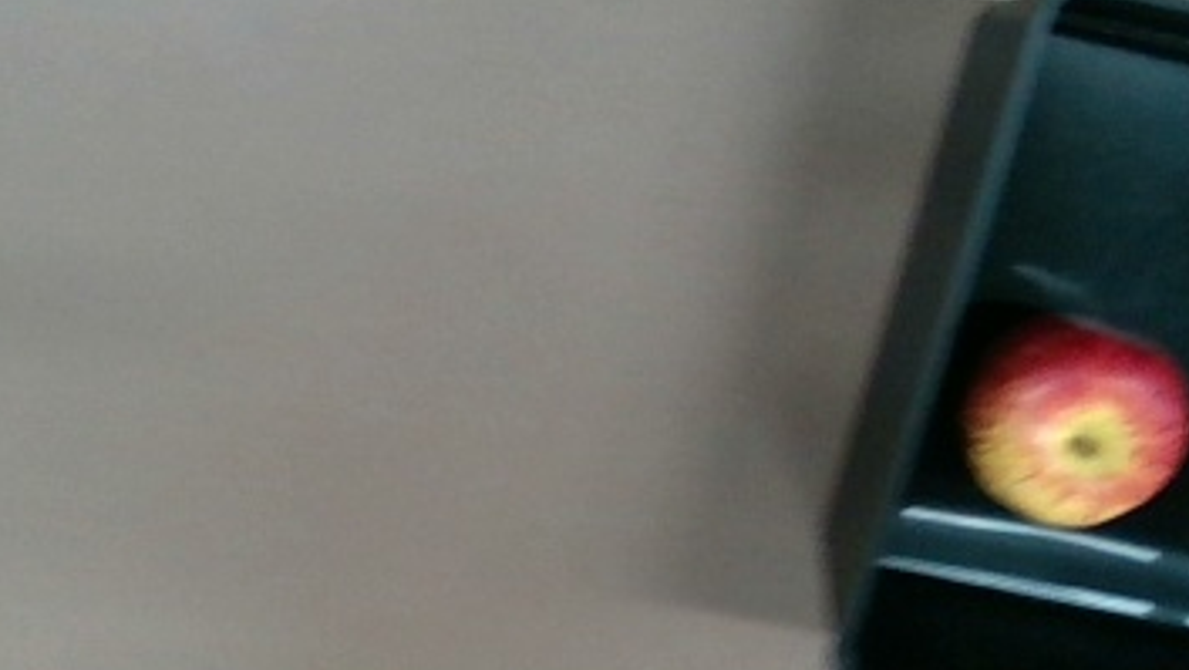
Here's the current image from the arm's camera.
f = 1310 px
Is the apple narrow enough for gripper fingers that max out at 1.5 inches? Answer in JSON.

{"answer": false}

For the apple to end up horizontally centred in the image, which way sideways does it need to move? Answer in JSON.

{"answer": "left"}

